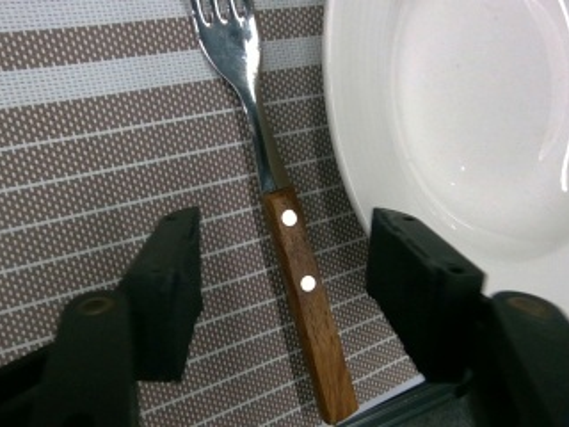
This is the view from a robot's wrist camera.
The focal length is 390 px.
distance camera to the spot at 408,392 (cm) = 19.2
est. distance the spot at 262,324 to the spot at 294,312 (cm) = 1.5
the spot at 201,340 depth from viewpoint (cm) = 14.6
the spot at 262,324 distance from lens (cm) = 15.6
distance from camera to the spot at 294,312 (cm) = 15.2
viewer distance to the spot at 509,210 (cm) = 19.1
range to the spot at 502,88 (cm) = 18.8
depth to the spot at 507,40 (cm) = 18.6
